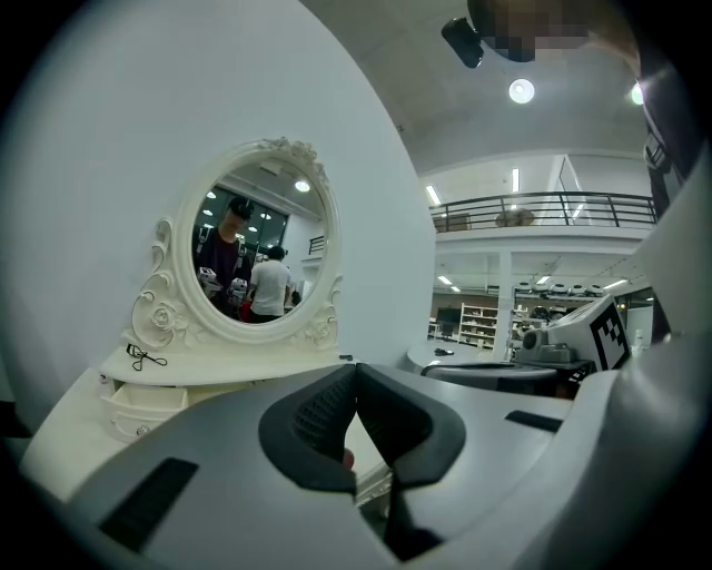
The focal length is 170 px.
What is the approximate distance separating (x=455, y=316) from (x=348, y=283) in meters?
6.29

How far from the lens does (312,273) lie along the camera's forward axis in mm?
640

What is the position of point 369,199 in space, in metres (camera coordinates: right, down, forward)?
(0.078, -0.449, 0.845)

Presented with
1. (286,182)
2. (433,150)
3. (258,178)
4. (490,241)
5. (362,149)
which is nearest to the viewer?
(258,178)

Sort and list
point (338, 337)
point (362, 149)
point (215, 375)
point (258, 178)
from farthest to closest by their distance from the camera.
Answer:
point (362, 149) → point (338, 337) → point (258, 178) → point (215, 375)

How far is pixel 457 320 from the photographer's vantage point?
18.456 feet

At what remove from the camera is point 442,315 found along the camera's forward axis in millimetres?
5887

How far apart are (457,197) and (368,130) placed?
15.129 feet

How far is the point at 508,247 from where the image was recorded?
8.706 ft

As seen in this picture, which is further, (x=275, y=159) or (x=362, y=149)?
(x=362, y=149)

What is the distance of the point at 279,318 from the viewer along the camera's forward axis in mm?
520

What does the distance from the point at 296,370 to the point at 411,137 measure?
5.67 meters

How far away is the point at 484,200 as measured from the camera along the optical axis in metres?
3.19

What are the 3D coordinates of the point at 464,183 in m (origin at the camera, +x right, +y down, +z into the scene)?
(3.080, -2.841, 3.854)

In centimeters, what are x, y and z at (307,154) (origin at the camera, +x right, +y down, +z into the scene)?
(-17.5, -47.7, 51.9)

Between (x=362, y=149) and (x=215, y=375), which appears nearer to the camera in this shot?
(x=215, y=375)

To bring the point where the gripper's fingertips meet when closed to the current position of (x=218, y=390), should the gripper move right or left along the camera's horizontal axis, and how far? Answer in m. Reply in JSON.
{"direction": "left", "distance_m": 0.386}

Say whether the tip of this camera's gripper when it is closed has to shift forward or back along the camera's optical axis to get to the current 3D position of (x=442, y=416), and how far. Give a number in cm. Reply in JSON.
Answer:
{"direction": "back", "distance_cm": 6.6}

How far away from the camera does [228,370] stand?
0.33 m

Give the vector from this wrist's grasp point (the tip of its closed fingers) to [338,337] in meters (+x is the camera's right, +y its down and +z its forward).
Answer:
(-0.079, 0.180, 0.591)

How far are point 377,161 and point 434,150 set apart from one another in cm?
449.9

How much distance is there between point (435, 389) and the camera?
64 millimetres

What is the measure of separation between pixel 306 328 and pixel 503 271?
3.79m

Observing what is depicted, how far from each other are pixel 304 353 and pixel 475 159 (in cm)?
568.2

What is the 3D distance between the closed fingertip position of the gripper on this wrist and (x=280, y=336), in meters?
0.48

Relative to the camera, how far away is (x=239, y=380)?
0.32m

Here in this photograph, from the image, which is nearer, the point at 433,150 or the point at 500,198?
the point at 500,198
